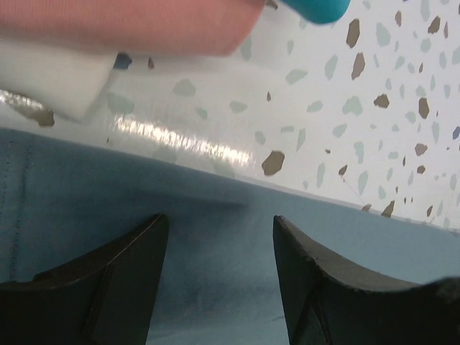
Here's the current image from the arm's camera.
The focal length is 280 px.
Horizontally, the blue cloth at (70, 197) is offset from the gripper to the left.
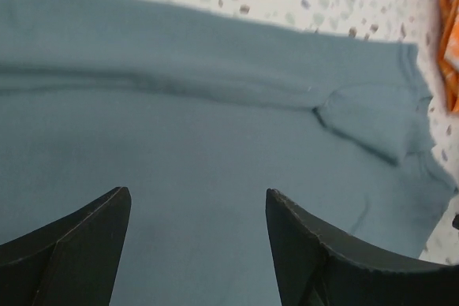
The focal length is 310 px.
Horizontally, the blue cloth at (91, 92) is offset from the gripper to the left.
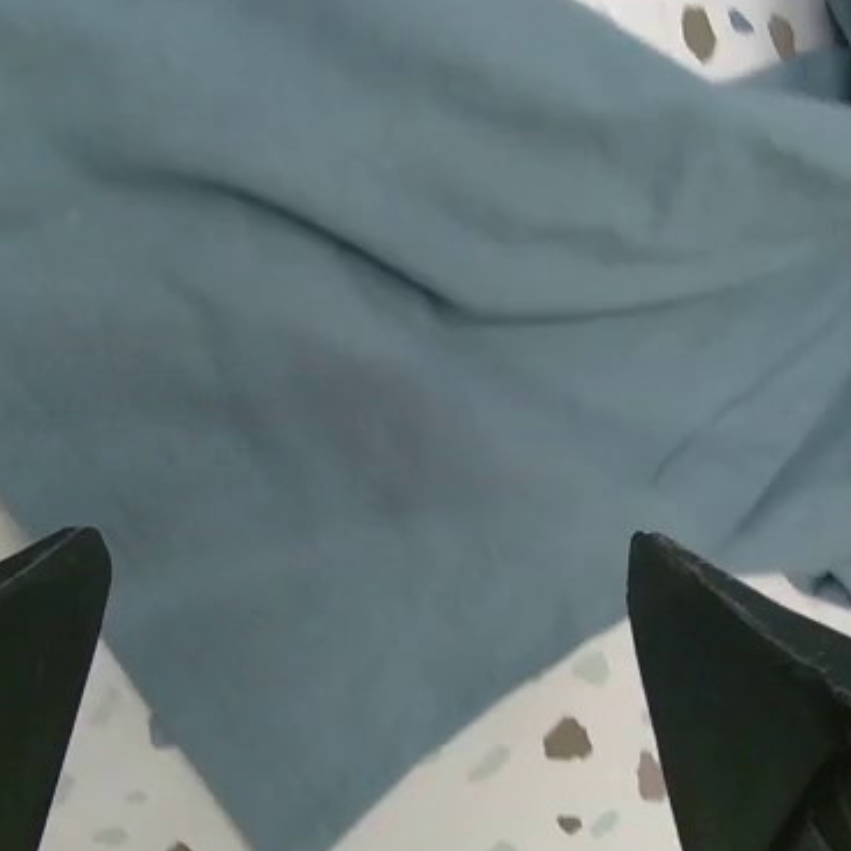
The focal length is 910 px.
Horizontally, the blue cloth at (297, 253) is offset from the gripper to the left.
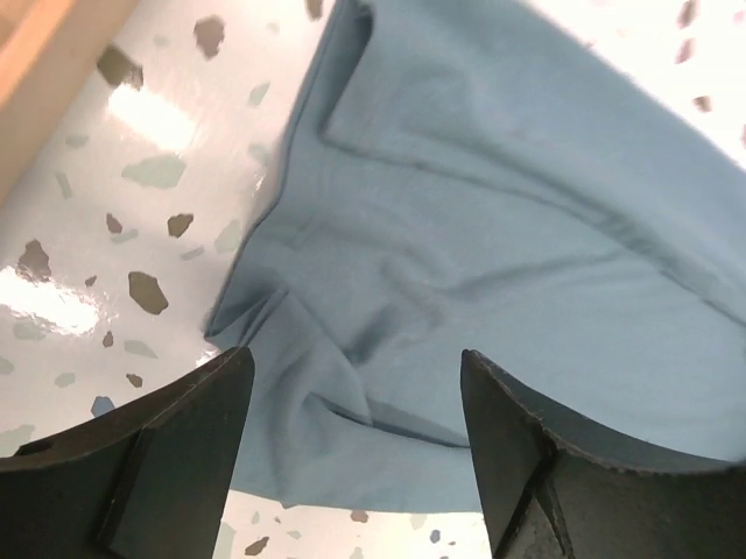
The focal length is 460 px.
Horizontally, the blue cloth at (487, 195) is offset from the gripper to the right.
